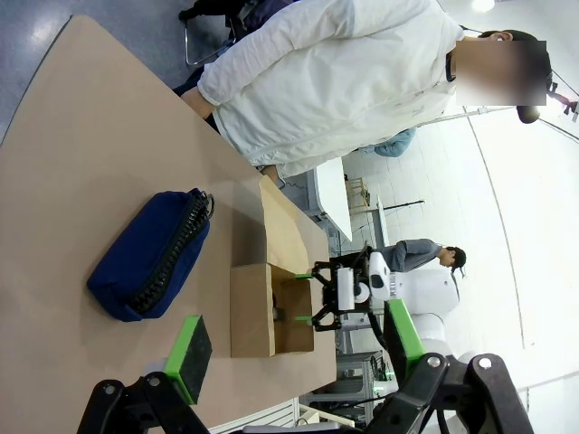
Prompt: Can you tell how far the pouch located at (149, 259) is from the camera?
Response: 35.5 centimeters

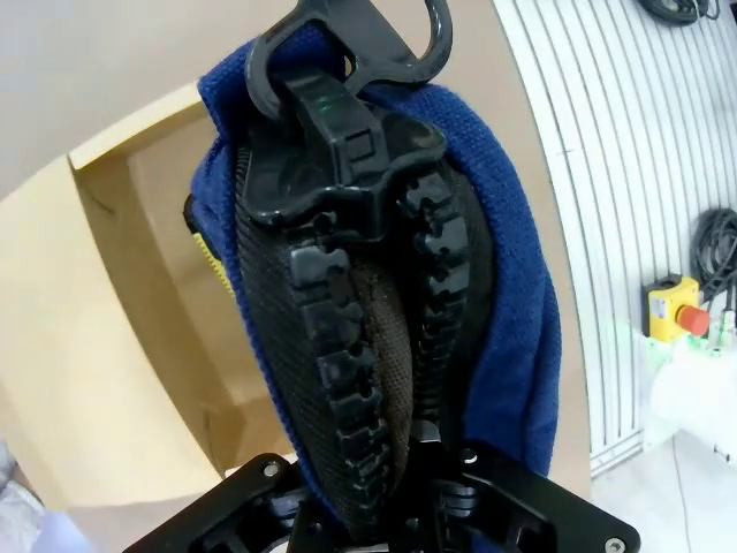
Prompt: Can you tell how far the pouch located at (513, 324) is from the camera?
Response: 9.1 centimeters

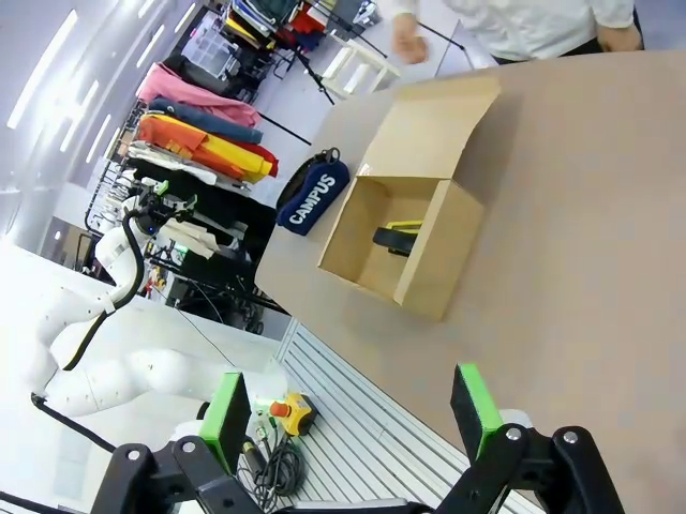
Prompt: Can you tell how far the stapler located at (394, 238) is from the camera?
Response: 61.6 centimeters

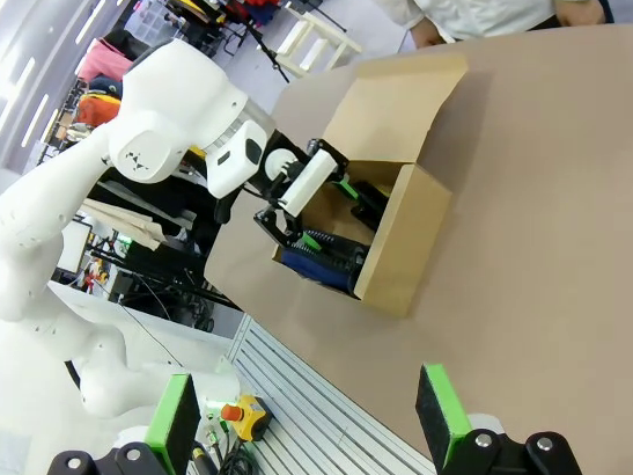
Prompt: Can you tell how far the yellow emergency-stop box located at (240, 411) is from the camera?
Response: 86.7 centimeters

